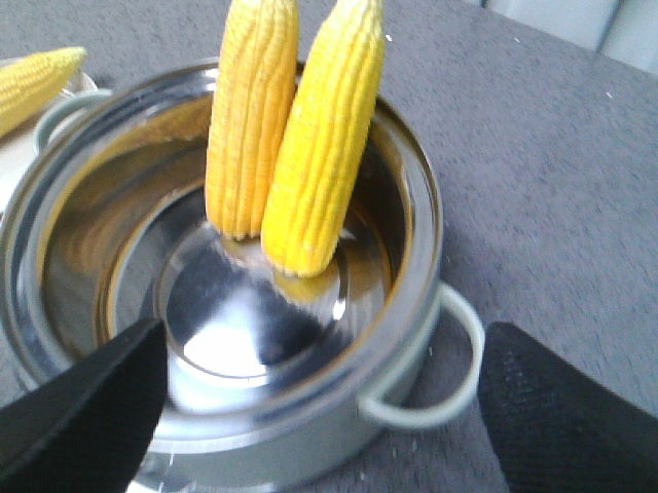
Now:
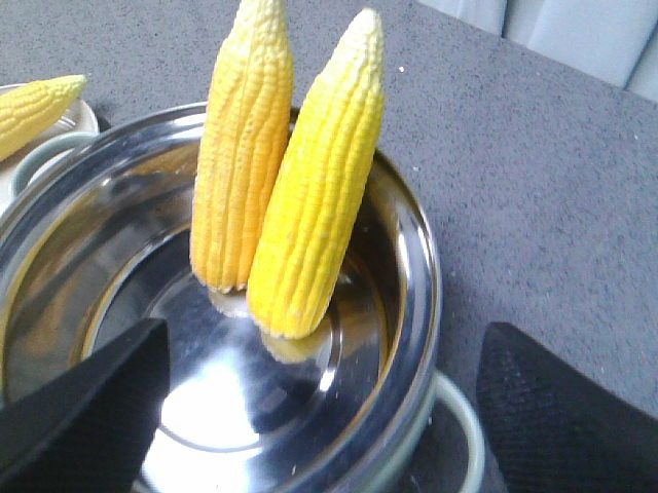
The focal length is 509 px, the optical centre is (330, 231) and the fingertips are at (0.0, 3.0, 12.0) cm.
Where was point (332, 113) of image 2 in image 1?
[339, 56]
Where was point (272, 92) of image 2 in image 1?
[282, 41]
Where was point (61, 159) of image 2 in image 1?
[81, 115]
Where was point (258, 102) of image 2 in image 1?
[269, 50]
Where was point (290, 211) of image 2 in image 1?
[301, 151]
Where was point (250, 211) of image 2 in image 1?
[262, 157]
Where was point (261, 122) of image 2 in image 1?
[272, 70]
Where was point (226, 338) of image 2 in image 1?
[242, 281]
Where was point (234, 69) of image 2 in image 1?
[247, 18]
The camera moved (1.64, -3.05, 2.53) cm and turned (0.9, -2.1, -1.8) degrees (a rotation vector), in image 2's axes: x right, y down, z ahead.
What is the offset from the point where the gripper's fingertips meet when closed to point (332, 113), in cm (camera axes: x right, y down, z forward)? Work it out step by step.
In image 1: (339, 56)
Lens distortion: small
Without the rotation = (339, 56) rotated by (-0.9, 2.1, 1.8) degrees = (363, 65)
Parallax in y = 65 - 113 = -48 px
Pixels from centre = 65 - 231 = -166 px
Depth = (focal length * move down - pixels from centre * move ahead) / parallax = (509 * (-3.05) - (-166) * 2.53) / (-48) = (-1552.45 - (-419.98)) / (-48) = -1132.47 / (-48) = 23.6 cm
Right of the camera = (x - centre x) * depth / focal length = (332 - 330) * 23.6 / 509 = 0.1 cm
Down from the camera = (y - centre y) * depth / focal length = (113 - 231) * 23.6 / 509 = -5.5 cm
From the fingertips = (right, down, depth) - fingertips = (0.1, -5.5, 23.6) - (0.0, 3.0, 12.0) = (0.1, -8.5, 11.6) cm
If I closed now, would that point be between the fingertips? no
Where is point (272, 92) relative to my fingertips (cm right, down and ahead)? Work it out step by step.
In image 1: (282, 41)
Lens distortion: small
Without the rotation = (282, 41) rotated by (-0.9, 2.1, 1.8) degrees = (307, 49)
Parallax in y = 49 - 92 = -43 px
Pixels from centre = 49 - 231 = -182 px
Depth = (focal length * move down - pixels from centre * move ahead) / parallax = (509 * (-3.05) - (-182) * 2.53) / (-43) = (-1552.45 - (-460.46)) / (-43) = -1091.99 / (-43) = 25.4 cm
Right of the camera = (x - centre x) * depth / focal length = (272 - 330) * 25.4 / 509 = -2.9 cm
Down from the camera = (y - centre y) * depth / focal length = (92 - 231) * 25.4 / 509 = -6.9 cm
From the fingertips = (right, down, depth) - fingertips = (-2.9, -6.9, 25.4) - (0.0, 3.0, 12.0) = (-2.9, -9.9, 13.4) cm
If I closed now, would that point be between the fingertips? no
